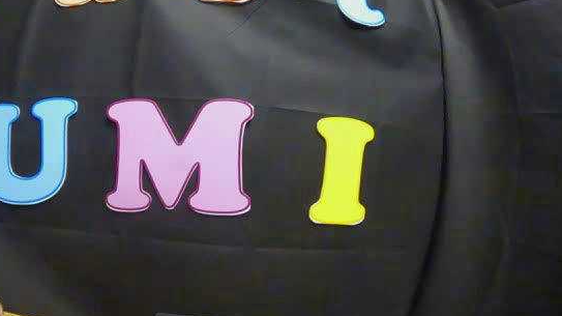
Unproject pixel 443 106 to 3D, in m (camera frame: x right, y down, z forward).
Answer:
(0.534, -0.208, 1.014)

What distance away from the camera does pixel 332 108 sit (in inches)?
35.74

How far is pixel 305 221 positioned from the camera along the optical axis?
87.8 centimetres

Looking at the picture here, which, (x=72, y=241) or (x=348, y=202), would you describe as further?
(x=348, y=202)

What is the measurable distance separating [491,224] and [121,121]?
1.053 meters

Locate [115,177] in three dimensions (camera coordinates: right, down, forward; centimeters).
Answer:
(-40.5, 4.7, 76.6)

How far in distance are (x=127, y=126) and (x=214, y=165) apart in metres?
0.244

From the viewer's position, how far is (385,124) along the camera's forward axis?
949 mm

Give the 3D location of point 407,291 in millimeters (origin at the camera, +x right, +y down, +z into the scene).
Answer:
(425, 461, 959)

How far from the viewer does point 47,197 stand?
0.721m

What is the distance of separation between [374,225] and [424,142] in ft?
1.085

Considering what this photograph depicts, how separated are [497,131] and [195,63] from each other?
0.870 metres

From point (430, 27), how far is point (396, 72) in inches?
11.35

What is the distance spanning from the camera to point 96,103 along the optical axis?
0.761m

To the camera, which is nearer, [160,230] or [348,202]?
[160,230]

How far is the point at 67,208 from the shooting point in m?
0.732

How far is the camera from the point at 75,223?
0.735 m

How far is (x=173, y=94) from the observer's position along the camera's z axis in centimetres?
80.5

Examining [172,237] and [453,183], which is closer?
[172,237]

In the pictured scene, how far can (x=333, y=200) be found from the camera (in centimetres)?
90.0

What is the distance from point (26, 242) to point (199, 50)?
2.472 feet
